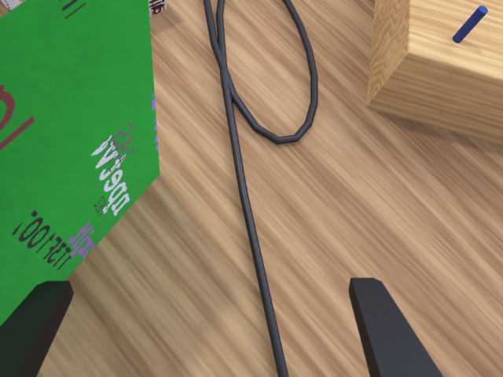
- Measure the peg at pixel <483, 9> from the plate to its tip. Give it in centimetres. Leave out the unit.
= 2
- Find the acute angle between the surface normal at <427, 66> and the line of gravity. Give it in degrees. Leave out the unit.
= 90
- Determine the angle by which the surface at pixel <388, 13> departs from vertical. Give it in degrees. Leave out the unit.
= 0
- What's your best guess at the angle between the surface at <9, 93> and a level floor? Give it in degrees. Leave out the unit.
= 90
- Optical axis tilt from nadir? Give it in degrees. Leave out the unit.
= 26
